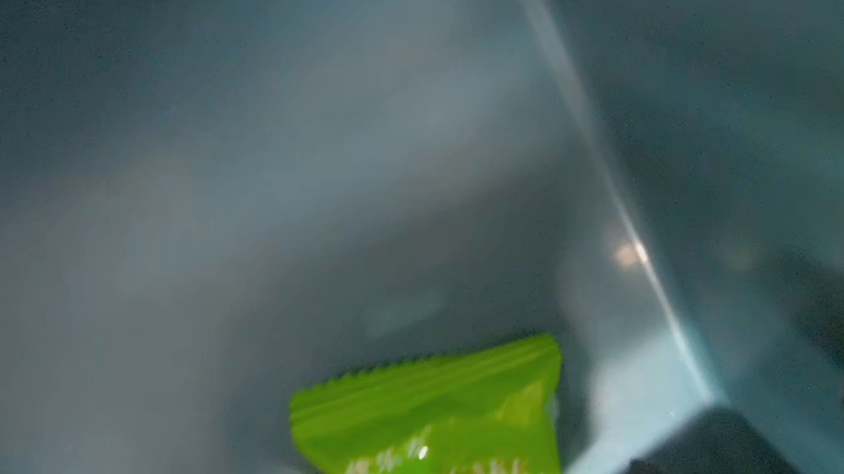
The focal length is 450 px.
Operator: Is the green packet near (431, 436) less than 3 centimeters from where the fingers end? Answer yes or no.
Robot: Yes.
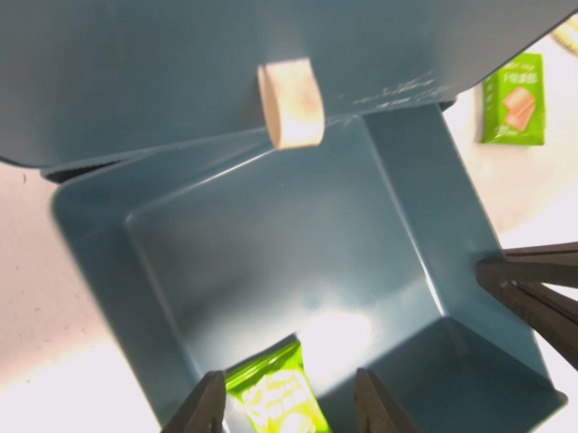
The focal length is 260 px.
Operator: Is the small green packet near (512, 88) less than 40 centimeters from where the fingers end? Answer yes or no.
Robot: Yes.
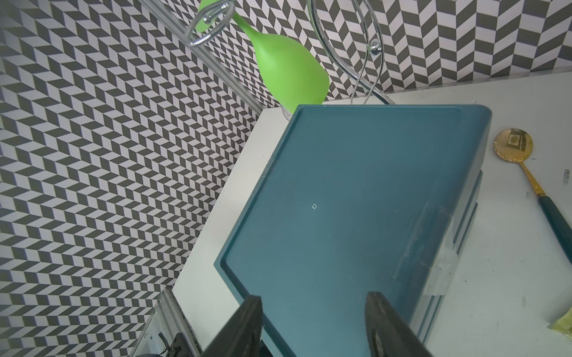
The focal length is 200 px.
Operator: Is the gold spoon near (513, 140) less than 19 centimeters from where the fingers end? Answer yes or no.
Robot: No.
